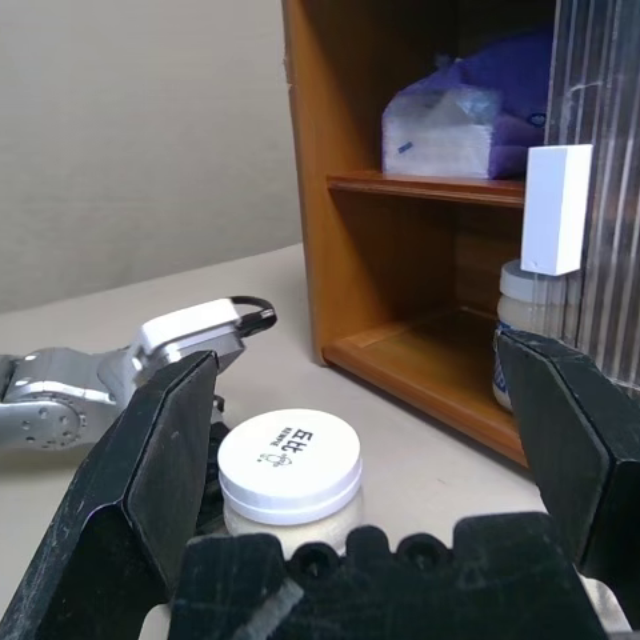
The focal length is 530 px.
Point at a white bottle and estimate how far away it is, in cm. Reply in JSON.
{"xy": [290, 463], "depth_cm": 18.1}
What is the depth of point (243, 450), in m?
0.190
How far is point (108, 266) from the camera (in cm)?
88.3
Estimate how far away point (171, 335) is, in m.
0.254
